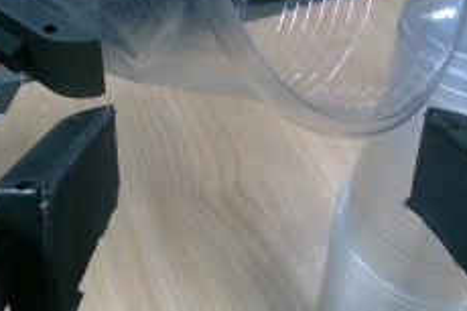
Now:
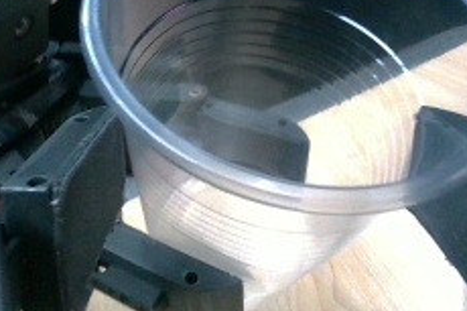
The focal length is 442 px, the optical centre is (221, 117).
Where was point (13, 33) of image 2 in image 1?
out of view
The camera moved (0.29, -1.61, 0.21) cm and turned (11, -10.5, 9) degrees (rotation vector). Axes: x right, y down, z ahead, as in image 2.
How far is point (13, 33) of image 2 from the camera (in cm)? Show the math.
Same point in image 1: out of view, so can't triangulate
Depth by eye ≈ 15.4 cm
